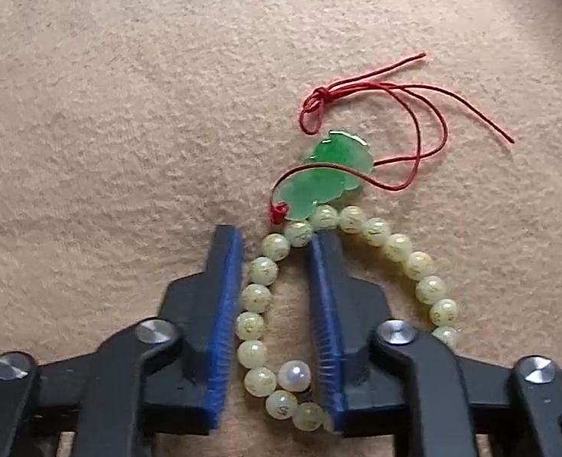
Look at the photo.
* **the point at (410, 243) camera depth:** 4.9 inches.
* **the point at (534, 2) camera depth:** 6.4 inches.
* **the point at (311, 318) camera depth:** 4.6 inches.
